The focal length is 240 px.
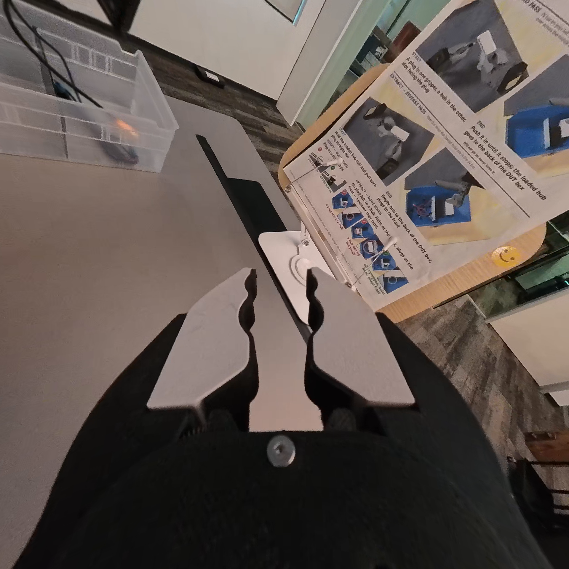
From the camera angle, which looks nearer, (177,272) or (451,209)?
(451,209)

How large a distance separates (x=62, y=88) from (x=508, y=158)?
2.157ft

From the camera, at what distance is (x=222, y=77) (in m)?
2.653

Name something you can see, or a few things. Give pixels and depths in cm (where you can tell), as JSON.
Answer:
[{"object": "clear bin", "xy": [148, 101]}, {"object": "instruction board", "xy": [446, 148], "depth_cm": 30.2}, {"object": "white stand", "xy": [277, 249], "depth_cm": 51.9}]

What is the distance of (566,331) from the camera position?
106.55 inches

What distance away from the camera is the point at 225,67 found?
2535 mm

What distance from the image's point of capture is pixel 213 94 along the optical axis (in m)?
2.389

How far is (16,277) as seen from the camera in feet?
0.867

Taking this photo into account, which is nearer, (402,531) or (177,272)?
(402,531)

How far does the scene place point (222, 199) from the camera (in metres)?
0.512

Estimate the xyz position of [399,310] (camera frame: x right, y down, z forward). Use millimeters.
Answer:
(159, 36, 331)

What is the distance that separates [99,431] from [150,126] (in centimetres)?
44.8

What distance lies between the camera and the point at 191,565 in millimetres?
37

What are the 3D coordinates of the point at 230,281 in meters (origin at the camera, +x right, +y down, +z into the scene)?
(-0.026, -0.001, 0.114)

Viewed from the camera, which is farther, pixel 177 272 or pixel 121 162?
pixel 121 162

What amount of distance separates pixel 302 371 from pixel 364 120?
402mm

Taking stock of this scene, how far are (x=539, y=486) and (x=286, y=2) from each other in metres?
4.622

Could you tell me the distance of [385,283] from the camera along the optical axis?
1.104 feet
